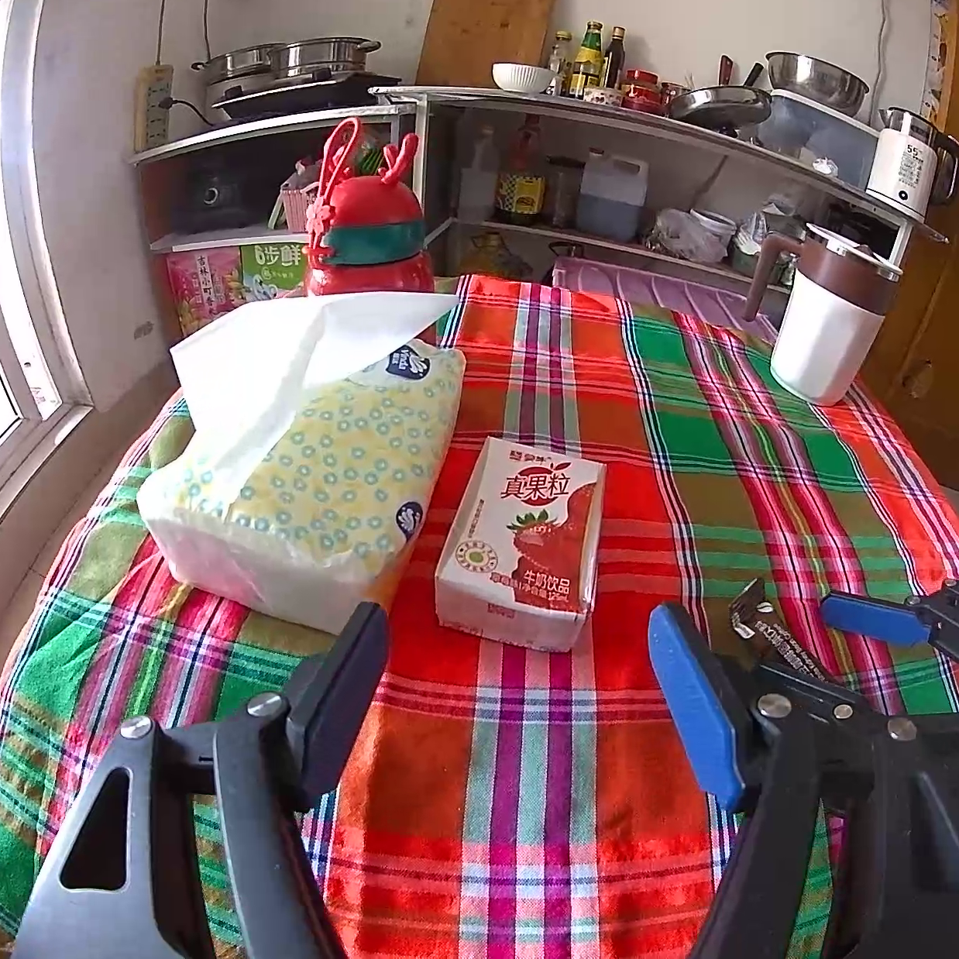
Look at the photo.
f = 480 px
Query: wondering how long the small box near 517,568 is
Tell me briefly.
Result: Maybe 7.6 cm.
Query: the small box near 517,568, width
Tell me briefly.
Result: Maybe 5.0 cm.
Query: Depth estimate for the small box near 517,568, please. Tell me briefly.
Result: It's roughly 15.7 cm from the lens.
